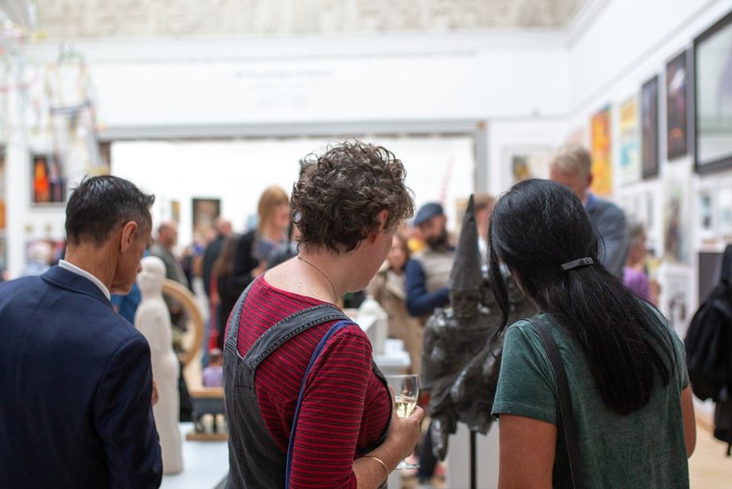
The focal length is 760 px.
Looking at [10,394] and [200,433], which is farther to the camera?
[200,433]

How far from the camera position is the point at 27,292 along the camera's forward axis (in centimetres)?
205

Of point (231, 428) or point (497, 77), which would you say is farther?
point (497, 77)

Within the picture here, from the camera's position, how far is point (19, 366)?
196 cm

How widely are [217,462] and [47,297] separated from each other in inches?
60.7

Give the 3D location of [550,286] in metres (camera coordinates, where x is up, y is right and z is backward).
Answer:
(-0.09, 0.40, -1.64)

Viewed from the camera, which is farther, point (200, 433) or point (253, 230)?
point (253, 230)

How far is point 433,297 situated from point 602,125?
6.93 m

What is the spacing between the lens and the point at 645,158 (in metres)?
8.79

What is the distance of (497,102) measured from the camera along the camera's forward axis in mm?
13479

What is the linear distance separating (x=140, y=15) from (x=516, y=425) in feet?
46.7

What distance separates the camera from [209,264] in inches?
344

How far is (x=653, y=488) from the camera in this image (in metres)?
1.60

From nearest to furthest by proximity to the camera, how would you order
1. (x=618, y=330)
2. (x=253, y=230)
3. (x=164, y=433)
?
(x=618, y=330)
(x=164, y=433)
(x=253, y=230)

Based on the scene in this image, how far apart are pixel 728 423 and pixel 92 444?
2891 millimetres

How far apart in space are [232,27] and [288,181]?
3.13 metres

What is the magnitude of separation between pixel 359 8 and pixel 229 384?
1310cm

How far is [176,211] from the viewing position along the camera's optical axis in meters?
13.3

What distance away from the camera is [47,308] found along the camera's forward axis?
201 cm

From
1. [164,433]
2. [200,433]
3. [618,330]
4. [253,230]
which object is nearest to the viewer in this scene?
[618,330]

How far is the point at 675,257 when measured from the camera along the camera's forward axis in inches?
304

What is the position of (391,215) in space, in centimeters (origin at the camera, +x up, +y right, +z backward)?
(6, 5, -161)

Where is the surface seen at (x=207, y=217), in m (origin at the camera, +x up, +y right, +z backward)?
(0.48, -2.80, -13.47)
